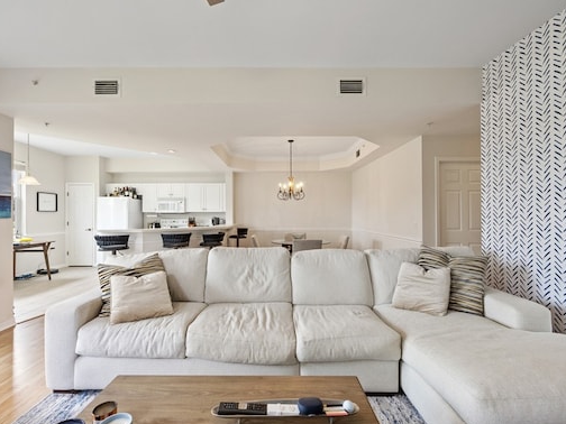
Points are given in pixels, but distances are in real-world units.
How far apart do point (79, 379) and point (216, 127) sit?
2942mm

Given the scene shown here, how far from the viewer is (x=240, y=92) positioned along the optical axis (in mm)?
3021

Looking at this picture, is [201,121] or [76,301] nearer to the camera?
[76,301]

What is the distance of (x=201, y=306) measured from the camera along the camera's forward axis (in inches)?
95.4

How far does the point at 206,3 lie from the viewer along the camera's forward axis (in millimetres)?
2121

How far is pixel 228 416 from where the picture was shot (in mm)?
1154

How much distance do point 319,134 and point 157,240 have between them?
344cm

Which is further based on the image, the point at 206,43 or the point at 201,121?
the point at 201,121

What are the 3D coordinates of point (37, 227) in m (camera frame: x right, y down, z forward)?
(-5.24, 0.32, 6.30)

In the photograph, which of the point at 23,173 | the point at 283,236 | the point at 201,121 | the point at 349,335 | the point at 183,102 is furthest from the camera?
the point at 283,236

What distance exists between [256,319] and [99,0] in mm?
2498

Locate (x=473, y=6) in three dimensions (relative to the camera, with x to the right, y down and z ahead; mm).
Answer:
(1376, -1491, 2158)

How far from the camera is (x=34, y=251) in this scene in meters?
5.59

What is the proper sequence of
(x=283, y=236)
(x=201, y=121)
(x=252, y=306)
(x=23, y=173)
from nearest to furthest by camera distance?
1. (x=252, y=306)
2. (x=201, y=121)
3. (x=23, y=173)
4. (x=283, y=236)

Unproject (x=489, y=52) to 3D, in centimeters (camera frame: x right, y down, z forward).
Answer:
(192, -149, 278)

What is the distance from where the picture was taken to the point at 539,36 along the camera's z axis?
241cm

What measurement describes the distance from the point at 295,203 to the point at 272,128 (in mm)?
4221

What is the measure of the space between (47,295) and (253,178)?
16.3 ft

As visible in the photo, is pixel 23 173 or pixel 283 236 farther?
pixel 283 236

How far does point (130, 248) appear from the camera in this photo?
5.23 metres

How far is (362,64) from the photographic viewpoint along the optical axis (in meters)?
2.98

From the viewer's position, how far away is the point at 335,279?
259 centimetres

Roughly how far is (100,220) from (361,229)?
20.6ft
